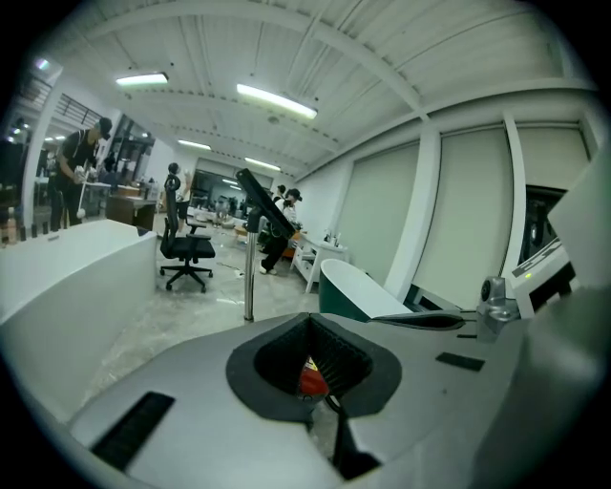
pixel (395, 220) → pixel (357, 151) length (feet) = 6
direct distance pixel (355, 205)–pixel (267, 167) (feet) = 13
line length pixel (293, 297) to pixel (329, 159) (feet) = 11
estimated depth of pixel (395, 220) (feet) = 6
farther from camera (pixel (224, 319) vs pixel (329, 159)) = pixel (329, 159)
